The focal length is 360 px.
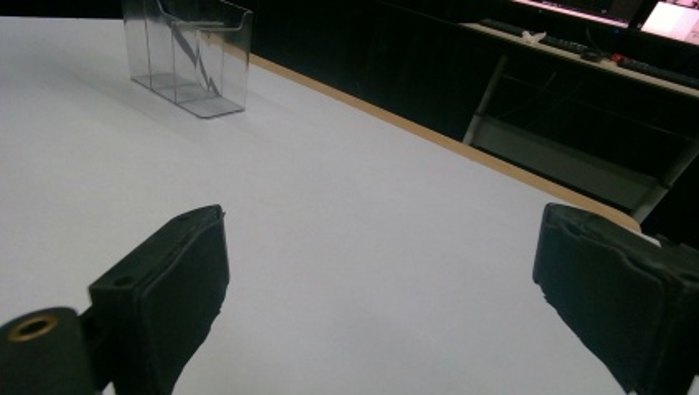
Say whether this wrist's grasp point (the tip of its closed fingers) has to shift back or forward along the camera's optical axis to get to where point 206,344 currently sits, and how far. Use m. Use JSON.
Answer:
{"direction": "forward", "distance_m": 0.053}

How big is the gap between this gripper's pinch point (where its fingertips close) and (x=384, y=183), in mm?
222

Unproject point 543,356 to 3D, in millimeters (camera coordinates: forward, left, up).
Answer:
(205, -112, -92)

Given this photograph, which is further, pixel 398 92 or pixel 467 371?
pixel 398 92

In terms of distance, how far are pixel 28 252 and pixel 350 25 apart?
1.568 meters

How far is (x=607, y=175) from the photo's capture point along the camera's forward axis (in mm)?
1499

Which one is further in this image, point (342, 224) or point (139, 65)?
point (139, 65)

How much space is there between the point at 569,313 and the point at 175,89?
38.0 cm

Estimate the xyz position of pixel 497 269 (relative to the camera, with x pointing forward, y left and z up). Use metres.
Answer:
(0.262, -0.109, -0.053)

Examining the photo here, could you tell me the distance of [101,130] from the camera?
29.6 cm

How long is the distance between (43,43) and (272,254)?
1.407ft

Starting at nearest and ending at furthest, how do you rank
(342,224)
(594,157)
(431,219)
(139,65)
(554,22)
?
(342,224) → (431,219) → (139,65) → (554,22) → (594,157)

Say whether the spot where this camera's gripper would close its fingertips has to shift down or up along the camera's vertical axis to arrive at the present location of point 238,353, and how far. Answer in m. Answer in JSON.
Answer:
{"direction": "down", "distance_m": 0.066}

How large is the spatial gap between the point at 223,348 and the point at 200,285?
0.107m

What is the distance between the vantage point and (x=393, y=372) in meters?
0.176

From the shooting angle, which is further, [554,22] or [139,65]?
[554,22]

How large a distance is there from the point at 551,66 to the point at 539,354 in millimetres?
1017

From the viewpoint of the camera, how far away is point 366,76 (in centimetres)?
164.4

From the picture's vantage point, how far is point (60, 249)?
0.625 ft

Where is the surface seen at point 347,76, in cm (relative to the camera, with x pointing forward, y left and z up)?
(165.5, 0.8, 56.0)

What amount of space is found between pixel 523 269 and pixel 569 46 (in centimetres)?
122.4

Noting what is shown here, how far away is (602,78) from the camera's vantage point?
3.085 feet

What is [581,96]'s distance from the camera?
57.22 inches

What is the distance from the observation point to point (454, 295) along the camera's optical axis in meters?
0.230

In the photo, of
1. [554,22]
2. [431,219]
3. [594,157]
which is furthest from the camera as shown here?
[594,157]

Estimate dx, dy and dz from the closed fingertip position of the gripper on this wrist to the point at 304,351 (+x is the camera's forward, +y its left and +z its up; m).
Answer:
(0.062, 0.031, -0.069)

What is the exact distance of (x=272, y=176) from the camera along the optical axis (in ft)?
0.978
